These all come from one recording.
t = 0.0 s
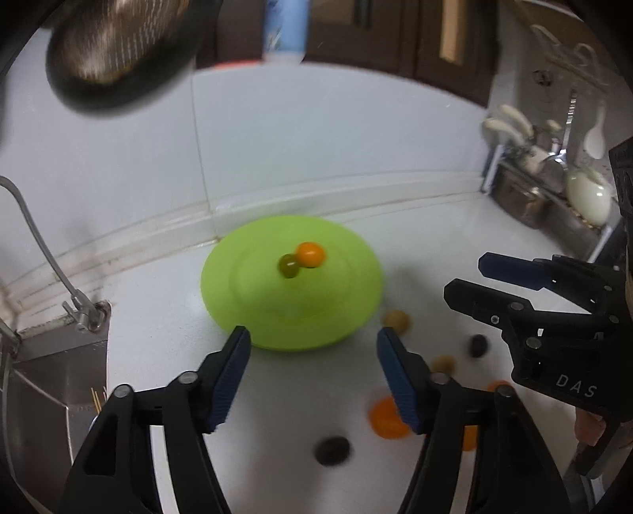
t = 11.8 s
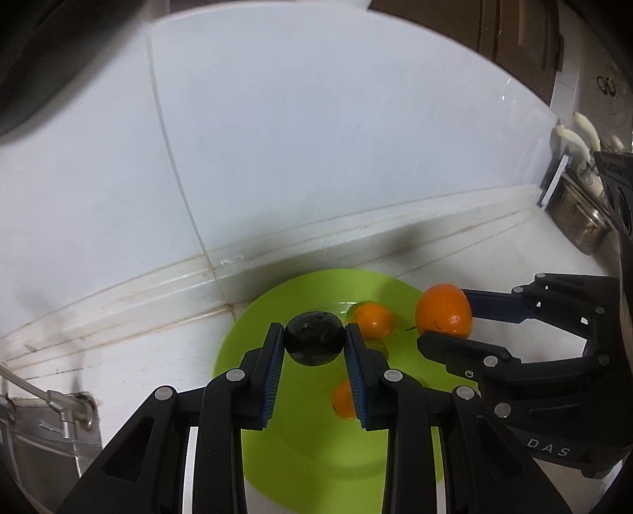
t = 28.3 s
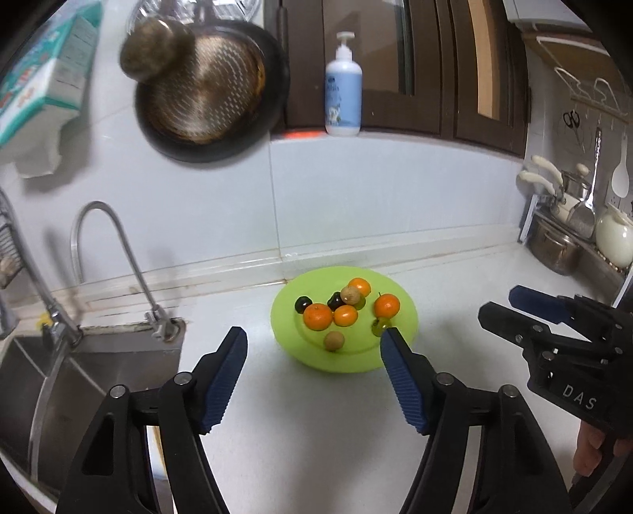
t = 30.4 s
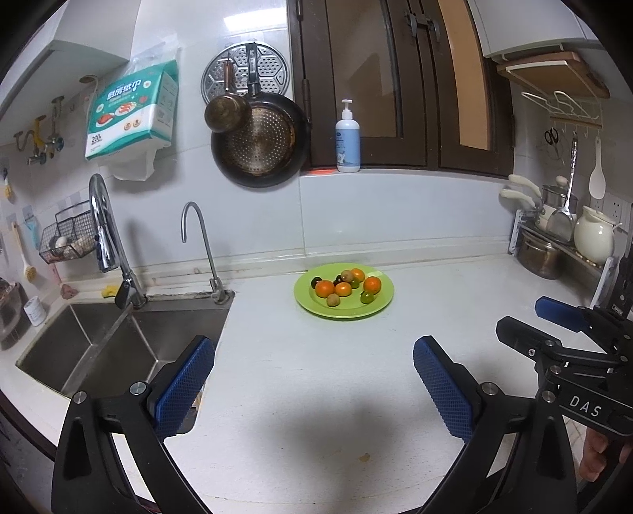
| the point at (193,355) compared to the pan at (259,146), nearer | the point at (193,355) |
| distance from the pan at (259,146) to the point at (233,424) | 20.0 inches |
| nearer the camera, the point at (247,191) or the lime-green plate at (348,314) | the lime-green plate at (348,314) |
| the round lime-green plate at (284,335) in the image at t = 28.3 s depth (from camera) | 12.6 inches |
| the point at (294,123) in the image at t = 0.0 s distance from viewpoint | 11.4 inches |
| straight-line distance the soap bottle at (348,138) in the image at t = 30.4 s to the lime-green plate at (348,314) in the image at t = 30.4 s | 15.6 inches |
